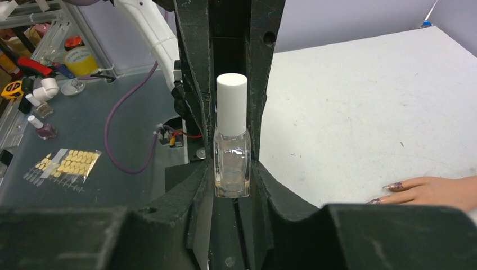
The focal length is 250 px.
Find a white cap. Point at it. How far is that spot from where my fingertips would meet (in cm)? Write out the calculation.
Where the fingertips would meet: pixel (231, 164), depth ≈ 14.9 cm
White cap: pixel (230, 81), depth ≈ 11.7 cm
Forward = object depth - fingertip depth = 11.7 - 14.9 = -3.2 cm
Right of the fingertips ≈ 0.0 cm
Down from the fingertips ≈ -4.4 cm
Total distance = √(forward² + right² + down²) = √((-3.2)² + 0.0² + (-4.4)²) = 5.4 cm
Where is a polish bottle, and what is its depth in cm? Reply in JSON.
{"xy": [42, 108], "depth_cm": 64.5}
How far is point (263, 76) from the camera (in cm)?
15.2
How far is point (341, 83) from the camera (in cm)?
65.3
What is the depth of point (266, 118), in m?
0.60
